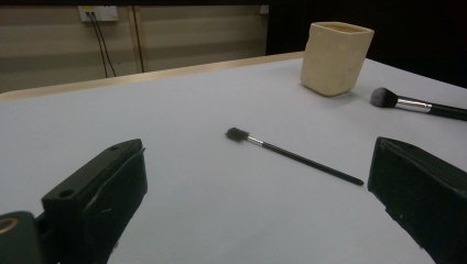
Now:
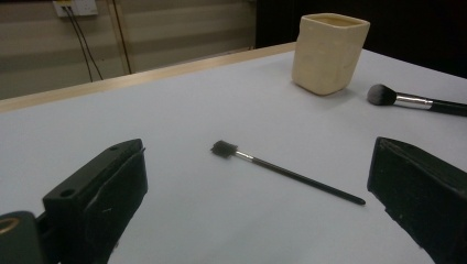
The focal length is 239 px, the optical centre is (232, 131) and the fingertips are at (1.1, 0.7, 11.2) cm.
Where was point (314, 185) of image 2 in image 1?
[318, 167]
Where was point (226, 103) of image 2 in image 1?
[238, 98]
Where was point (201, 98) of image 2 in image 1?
[215, 93]
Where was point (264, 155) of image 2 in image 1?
[274, 141]
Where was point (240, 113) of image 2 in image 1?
[252, 107]
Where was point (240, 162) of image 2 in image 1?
[251, 145]
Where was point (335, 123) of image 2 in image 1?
[339, 120]
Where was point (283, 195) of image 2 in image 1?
[290, 174]
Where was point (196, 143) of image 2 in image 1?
[211, 129]
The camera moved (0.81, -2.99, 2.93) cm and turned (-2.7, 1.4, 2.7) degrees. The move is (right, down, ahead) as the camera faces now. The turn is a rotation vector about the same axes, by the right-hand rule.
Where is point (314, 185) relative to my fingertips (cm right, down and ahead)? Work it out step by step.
Same point in image 1: (318, 167)
Lens distortion: small
Corrected for the turn = (318, 167) rotated by (2.7, -1.4, -2.7) degrees = (312, 151)
Disparity in y = 151 - 185 = -34 px
Pixels from centre = 151 - 131 = 20 px
Depth = (focal length · move down - pixels from centre · move ahead) / disparity = (239 · (-2.99) - 20 · 2.93) / (-34) = (-714.61 - 58.6) / (-34) = -773.21 / (-34) = 22.7 cm
Right of the camera = (x - centre x) · depth / focal length = (314 - 232) · 22.7 / 239 = 7.8 cm
Down from the camera = (y - centre y) · depth / focal length = (185 - 131) · 22.7 / 239 = 5.1 cm
Offset = (right, down, depth) - fingertips = (7.8, 5.1, 22.7) - (1.1, 0.7, 11.2) = (6.7, 4.4, 11.5) cm
Would the fingertips close on that exact spot? no
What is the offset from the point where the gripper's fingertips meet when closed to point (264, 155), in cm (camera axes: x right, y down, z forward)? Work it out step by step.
Same point in image 1: (274, 141)
Lens distortion: small
Corrected for the turn = (274, 141) rotated by (2.7, -1.4, -2.7) degrees = (268, 128)
Disparity in y = 128 - 155 = -27 px
Pixels from centre = 128 - 131 = -3 px
Depth = (focal length · move down - pixels from centre · move ahead) / disparity = (239 · (-2.99) - (-3) · 2.93) / (-27) = (-714.61 - (-8.79)) / (-27) = -705.82 / (-27) = 26.1 cm
Right of the camera = (x - centre x) · depth / focal length = (264 - 232) · 26.1 / 239 = 3.5 cm
Down from the camera = (y - centre y) · depth / focal length = (155 - 131) · 26.1 / 239 = 2.6 cm
Offset = (right, down, depth) - fingertips = (3.5, 2.6, 26.1) - (1.1, 0.7, 11.2) = (2.4, 1.9, 14.9) cm
Would the fingertips close on that exact spot? no
